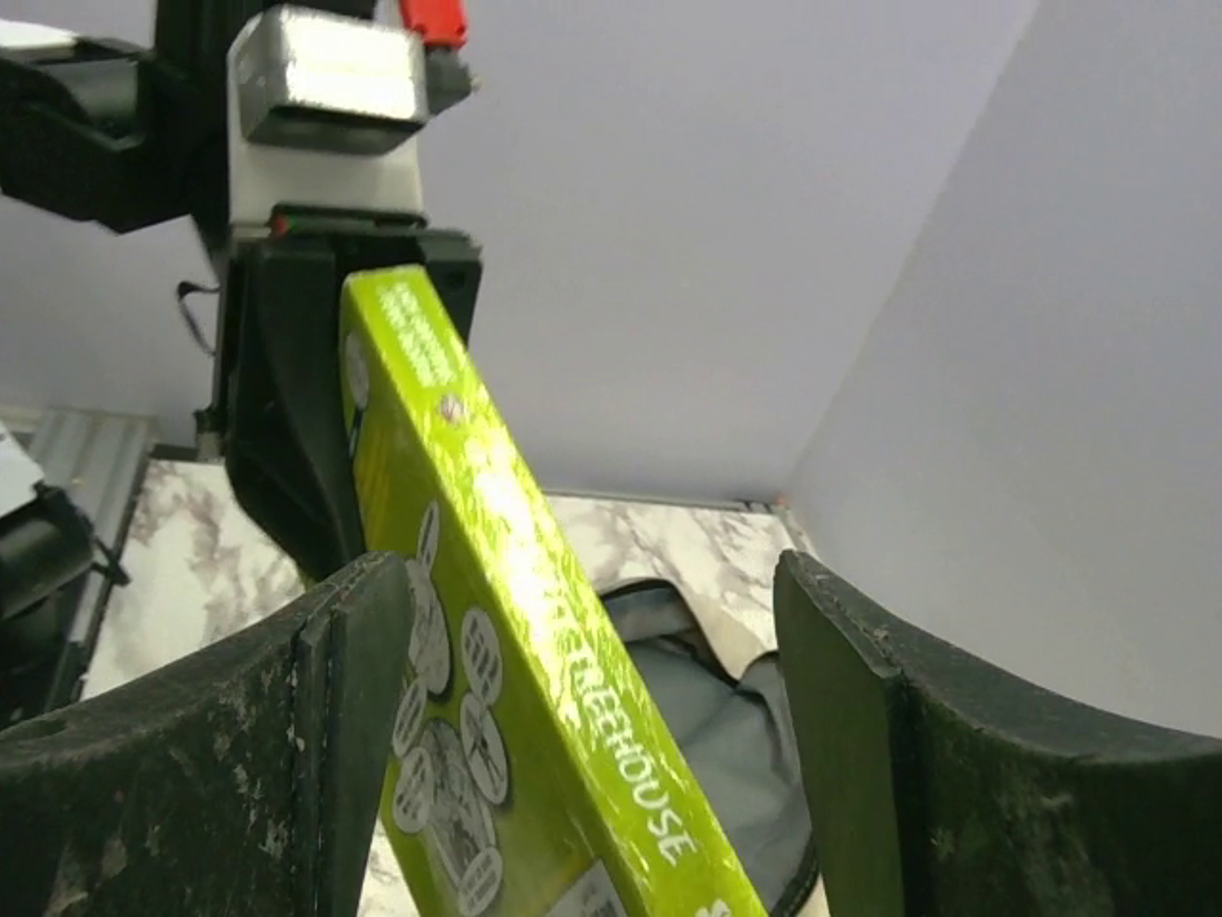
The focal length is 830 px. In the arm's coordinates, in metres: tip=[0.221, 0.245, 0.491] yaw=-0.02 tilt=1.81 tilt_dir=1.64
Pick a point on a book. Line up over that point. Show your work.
Book: at (512, 631)
Spot straight below the gripper: (528, 708)
Offset right in the picture ~ -0.007 m
Offset up in the picture ~ 0.011 m
Picture right, in the arm's axes = (cos(yaw), sin(yaw)) = (cos(-0.02), sin(-0.02)) = (1.000, -0.020)
Picture up, in the arm's axes = (-sin(yaw), cos(yaw)) = (0.020, 1.000)
Move = offset right * picture right + offset up * picture up = -0.007 * (1.000, -0.020) + 0.011 * (0.020, 1.000) = (-0.007, 0.011) m
New position = tip + move = (0.221, 0.245) + (-0.007, 0.011) = (0.214, 0.256) m
Length of the move = sqrt((-0.007)**2 + 0.011**2) = 0.013 m
Lined up before the move (within 0.02 m)? 0.013 < 0.02, so yes
